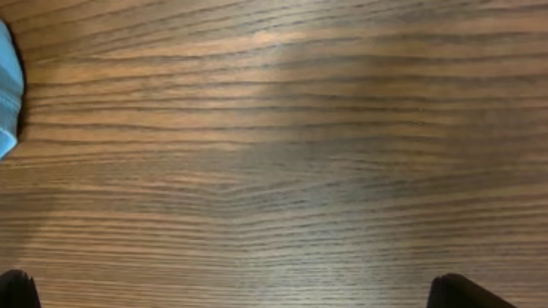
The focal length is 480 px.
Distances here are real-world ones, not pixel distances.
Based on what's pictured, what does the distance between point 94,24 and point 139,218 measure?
0.106m

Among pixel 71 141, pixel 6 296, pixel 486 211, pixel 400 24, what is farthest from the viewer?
pixel 71 141

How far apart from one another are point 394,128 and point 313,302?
0.337 ft

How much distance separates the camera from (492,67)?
207 mm

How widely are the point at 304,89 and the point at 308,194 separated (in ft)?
0.172

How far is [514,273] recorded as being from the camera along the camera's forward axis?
0.771ft

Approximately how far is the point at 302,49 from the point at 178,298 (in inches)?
6.14

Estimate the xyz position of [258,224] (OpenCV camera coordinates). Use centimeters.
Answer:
(-0.9, 3.6, 25.0)

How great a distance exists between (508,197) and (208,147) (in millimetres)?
140

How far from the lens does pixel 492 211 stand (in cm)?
22.7

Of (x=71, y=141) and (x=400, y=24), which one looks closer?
(x=400, y=24)

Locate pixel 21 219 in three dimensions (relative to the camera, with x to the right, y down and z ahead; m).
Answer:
(-0.150, 0.039, 0.276)

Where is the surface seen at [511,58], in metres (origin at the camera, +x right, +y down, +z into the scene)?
(0.098, -0.040, 0.205)

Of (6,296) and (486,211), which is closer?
(6,296)

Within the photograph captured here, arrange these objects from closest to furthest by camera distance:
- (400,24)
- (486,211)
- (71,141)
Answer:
1. (400,24)
2. (486,211)
3. (71,141)

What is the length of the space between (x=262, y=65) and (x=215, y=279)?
12.0 centimetres

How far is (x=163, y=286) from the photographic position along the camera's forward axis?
0.273 meters

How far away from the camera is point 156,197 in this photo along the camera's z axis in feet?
0.837

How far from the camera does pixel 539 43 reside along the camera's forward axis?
20.1 centimetres

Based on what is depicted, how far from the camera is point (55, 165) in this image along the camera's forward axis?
0.850 feet

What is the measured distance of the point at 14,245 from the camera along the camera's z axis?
0.282 m

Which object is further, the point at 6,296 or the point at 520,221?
the point at 520,221

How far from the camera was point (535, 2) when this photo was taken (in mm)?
196
